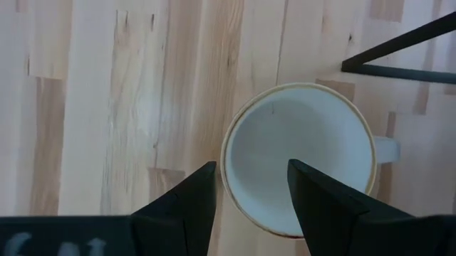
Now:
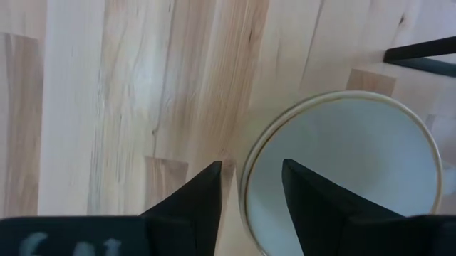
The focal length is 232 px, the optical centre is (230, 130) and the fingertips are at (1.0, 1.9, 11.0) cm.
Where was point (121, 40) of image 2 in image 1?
[126, 74]
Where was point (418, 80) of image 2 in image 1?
[374, 83]
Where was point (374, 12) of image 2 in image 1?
[326, 33]
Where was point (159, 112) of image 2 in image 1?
[158, 129]
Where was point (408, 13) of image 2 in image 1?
[354, 32]
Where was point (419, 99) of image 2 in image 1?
[378, 100]
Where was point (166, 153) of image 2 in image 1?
[165, 164]
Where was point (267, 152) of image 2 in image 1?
[237, 141]
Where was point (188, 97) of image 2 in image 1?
[181, 114]
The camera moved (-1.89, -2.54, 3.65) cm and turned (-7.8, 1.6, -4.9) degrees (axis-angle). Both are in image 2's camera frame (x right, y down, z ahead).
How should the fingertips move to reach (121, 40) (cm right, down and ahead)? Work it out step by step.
Match in image 1: (126, 74)
Lens distortion: small
Without the rotation = (126, 74) rotated by (7.8, -1.6, 4.9) degrees = (120, 29)
Parallax in y = 29 - 40 = -11 px
Pixels from centre = 29 - 130 = -101 px
Depth = (focal length × move down - pixels from centre × move ahead) / parallax = (232 × (-2.54) - (-101) × 3.65) / (-11) = (-589.28 - (-368.65)) / (-11) = -220.63 / (-11) = 20.1 cm
Right of the camera = (x - centre x) × depth / focal length = (121 - 230) × 20.1 / 232 = -9.4 cm
Down from the camera = (y - centre y) × depth / focal length = (40 - 130) × 20.1 / 232 = -7.8 cm
Offset = (right, down, depth) - fingertips = (-9.4, -7.8, 20.1) - (1.0, 1.9, 11.0) = (-10.4, -9.7, 9.1) cm
Between the fingers? no
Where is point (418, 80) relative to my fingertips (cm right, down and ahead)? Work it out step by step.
Match in image 1: (374, 83)
Lens distortion: small
Without the rotation = (374, 83) rotated by (7.8, -1.6, 4.9) degrees = (375, 63)
Parallax in x = 375 - 418 = -43 px
Pixels from centre = 375 - 230 = 145 px
Depth = (focal length × move right - pixels from centre × move ahead) / parallax = (232 × (-1.89) - 145 × 3.65) / (-43) = (-438.48 - 529.25) / (-43) = -967.73 / (-43) = 22.5 cm
Right of the camera ≈ 18.5 cm
Down from the camera ≈ -5.0 cm
Offset = (right, down, depth) - fingertips = (18.5, -5.0, 22.5) - (1.0, 1.9, 11.0) = (17.5, -6.9, 11.5) cm
Between the fingers? no
